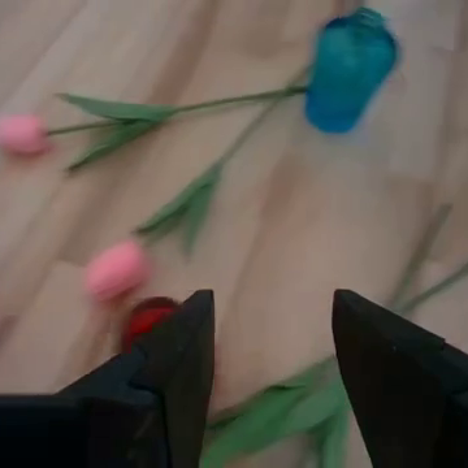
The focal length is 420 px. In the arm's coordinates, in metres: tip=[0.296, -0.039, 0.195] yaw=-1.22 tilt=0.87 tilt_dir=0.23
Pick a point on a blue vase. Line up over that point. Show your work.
Blue vase: at (355, 60)
Spot straight below the gripper: (215, 411)
Error right in the picture ≈ 0.095 m
Error up in the picture ≈ 0.242 m
Picture right, in the arm's axes = (cos(yaw), sin(yaw)) = (cos(-1.22), sin(-1.22)) = (0.344, -0.939)
Picture up, in the arm's axes = (-sin(yaw), cos(yaw)) = (0.939, 0.344)
Move = error right * picture right + error up * picture up = 0.095 * (0.344, -0.939) + 0.242 * (0.939, 0.344) = (0.260, -0.006) m
Target = tip + move = (0.296, -0.039) + (0.260, -0.006) = (0.556, -0.045) m
Length of the move = sqrt(0.260^2 + (-0.006)^2) = 0.260 m
Lined up before moving (within 0.02 m)? 0.260 >= 0.02, so no
